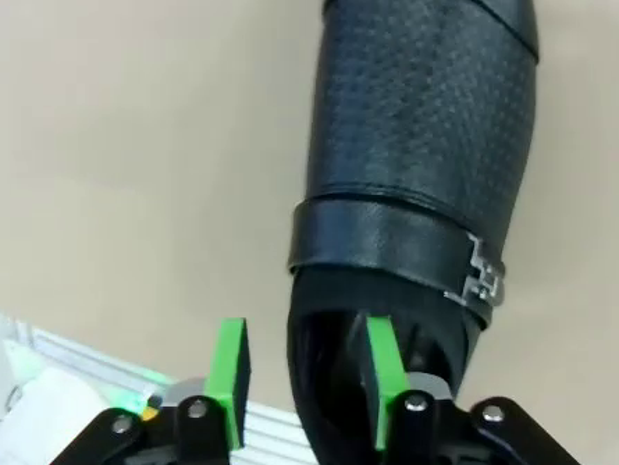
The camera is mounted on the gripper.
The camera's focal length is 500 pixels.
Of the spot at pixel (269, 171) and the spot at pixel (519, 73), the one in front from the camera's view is the spot at pixel (519, 73).
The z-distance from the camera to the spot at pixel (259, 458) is 0.573 m.
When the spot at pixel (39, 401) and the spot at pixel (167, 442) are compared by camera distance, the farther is the spot at pixel (39, 401).
